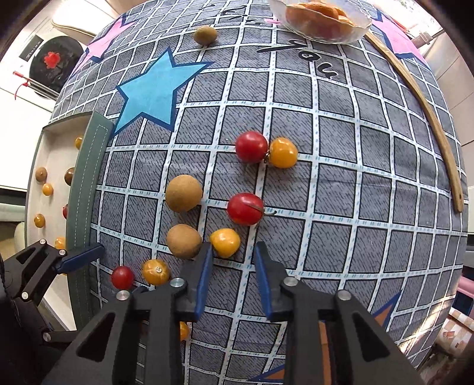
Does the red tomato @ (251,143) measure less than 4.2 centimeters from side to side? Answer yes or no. yes
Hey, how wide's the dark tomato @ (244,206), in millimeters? 23 millimeters
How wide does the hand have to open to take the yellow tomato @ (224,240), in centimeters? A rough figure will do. 2 centimeters
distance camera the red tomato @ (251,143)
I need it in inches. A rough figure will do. 4 inches
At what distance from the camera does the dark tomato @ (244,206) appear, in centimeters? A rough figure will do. 11 centimeters
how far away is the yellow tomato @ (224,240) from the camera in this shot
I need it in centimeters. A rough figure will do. 12 centimeters
